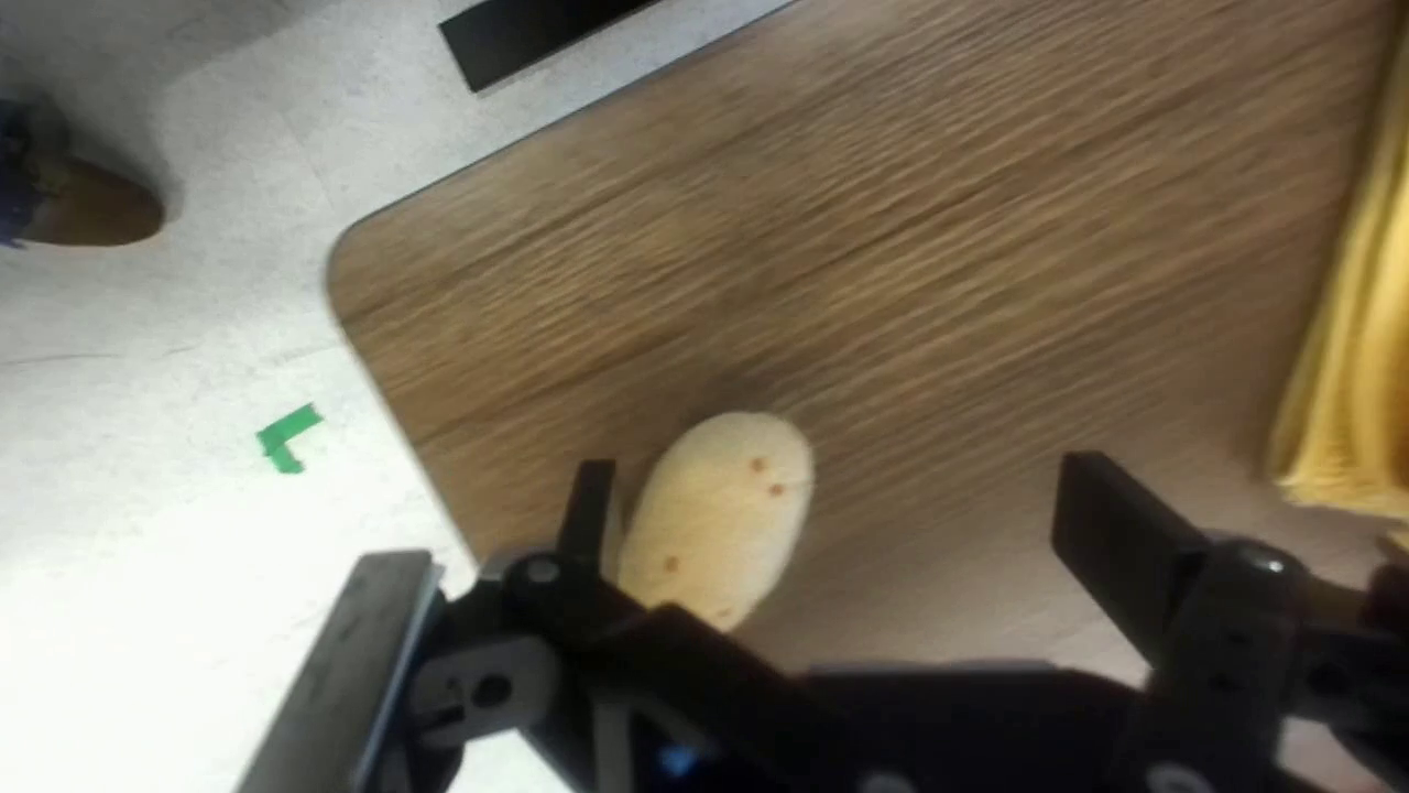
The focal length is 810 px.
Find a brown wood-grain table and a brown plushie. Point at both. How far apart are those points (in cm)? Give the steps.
Brown wood-grain table: pixel (880, 242), depth ≈ 20.7 cm
Brown plushie: pixel (721, 508), depth ≈ 20.1 cm
Gap across the image ≈ 7.9 cm
Depth gap = 20.7 − 20.1 = 0.6 cm
Total distance = √(gap across the image² + depth gap²) = √(7.9² + 0.6²) = 7.9 cm
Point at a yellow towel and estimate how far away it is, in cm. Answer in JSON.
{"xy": [1347, 386], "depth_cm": 21.3}
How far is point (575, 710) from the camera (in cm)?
10.5
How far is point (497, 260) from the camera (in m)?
0.198
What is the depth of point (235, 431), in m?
0.886
